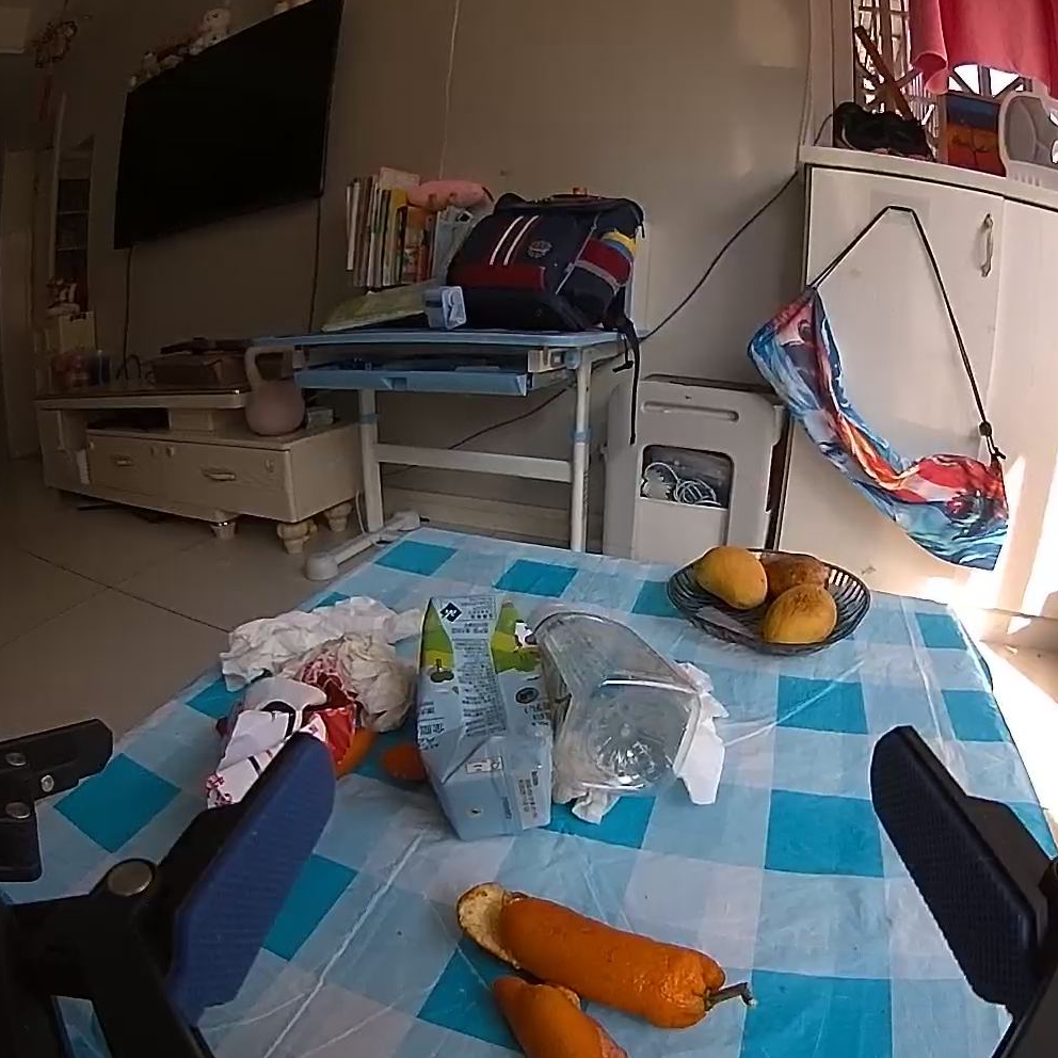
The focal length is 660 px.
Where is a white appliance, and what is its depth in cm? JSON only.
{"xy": [692, 482], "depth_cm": 139.5}
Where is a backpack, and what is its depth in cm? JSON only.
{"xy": [538, 266], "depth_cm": 109.4}
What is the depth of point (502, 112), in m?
1.402
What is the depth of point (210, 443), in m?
1.561
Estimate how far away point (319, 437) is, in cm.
156.7
